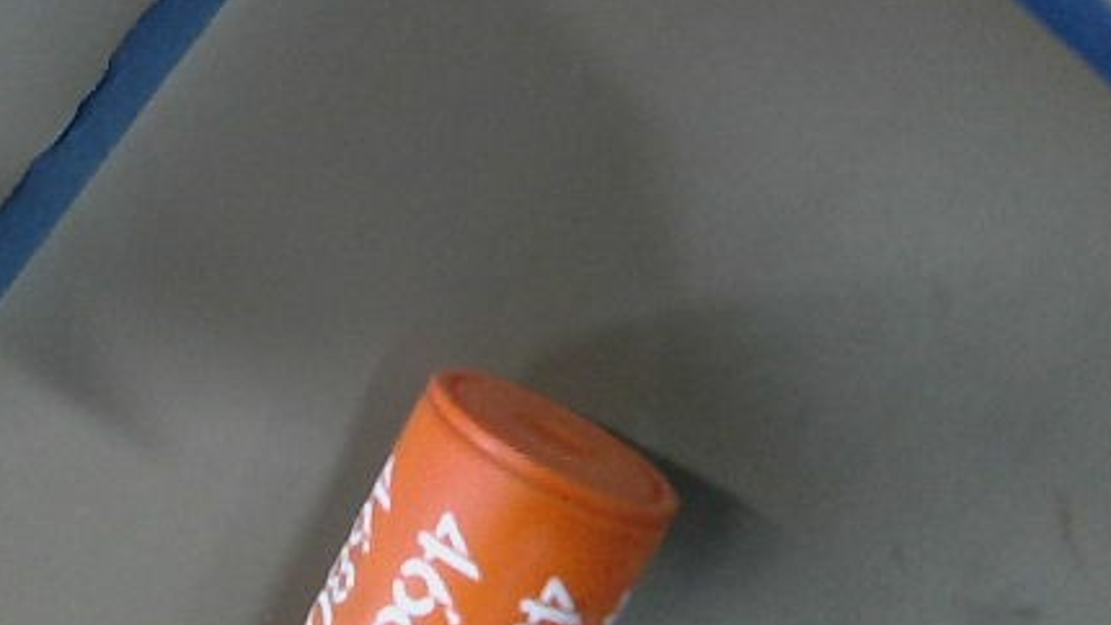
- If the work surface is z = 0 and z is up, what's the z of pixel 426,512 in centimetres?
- 3.6 centimetres
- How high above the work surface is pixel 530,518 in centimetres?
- 4.2 centimetres
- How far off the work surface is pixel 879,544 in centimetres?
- 0.0 centimetres
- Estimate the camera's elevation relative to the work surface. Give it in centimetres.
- 21.2 centimetres
